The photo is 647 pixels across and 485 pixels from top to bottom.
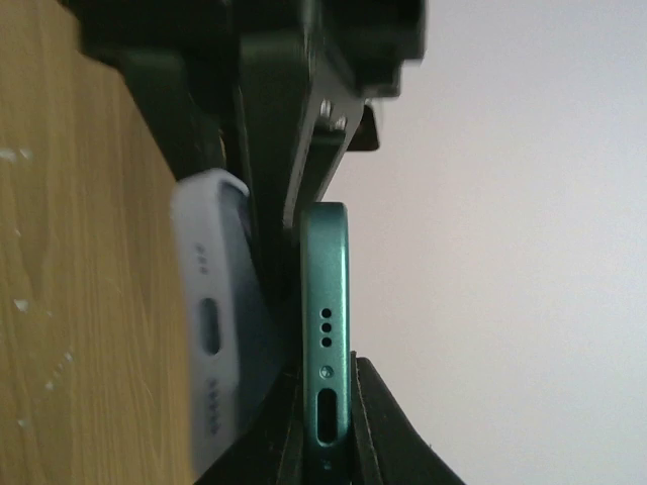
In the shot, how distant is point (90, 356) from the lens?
25.6cm

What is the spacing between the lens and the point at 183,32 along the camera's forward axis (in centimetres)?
9.9

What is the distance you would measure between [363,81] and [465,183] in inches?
16.15

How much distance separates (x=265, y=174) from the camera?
0.11 m

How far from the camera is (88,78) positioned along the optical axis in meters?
0.26

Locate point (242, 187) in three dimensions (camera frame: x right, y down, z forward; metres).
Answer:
(-0.023, -0.016, 0.109)

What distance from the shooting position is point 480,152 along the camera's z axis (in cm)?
49.8

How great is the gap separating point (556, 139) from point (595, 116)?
1.78 inches

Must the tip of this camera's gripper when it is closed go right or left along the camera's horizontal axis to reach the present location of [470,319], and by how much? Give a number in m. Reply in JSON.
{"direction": "right", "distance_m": 0.190}

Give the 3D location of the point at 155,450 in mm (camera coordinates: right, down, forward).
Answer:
(-130, 157, 299)

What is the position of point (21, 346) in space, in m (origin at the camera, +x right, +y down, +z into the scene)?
(-0.170, 0.057, 0.219)

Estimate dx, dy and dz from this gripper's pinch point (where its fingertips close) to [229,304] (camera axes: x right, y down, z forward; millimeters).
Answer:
(-22, -19, -5)

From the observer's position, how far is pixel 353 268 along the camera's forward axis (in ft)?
1.89

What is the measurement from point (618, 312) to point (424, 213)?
25.1 cm

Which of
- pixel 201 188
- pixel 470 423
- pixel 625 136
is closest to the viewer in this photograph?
pixel 201 188

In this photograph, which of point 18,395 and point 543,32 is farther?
point 543,32

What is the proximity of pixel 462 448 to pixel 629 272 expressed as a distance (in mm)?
306

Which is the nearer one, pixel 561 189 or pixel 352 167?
pixel 561 189

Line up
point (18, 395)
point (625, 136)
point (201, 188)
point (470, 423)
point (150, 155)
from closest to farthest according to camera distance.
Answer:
point (201, 188)
point (18, 395)
point (150, 155)
point (625, 136)
point (470, 423)

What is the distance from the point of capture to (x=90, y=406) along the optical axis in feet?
0.83

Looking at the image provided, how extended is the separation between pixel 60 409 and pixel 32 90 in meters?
0.19

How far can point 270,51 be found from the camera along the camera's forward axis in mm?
93

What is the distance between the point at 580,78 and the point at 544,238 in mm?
189

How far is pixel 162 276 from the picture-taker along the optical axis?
0.32m

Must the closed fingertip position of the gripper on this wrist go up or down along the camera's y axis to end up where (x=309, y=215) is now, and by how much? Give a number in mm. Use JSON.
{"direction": "up", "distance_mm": 38}

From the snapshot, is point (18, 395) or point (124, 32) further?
point (18, 395)

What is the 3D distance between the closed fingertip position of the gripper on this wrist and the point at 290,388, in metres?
0.02
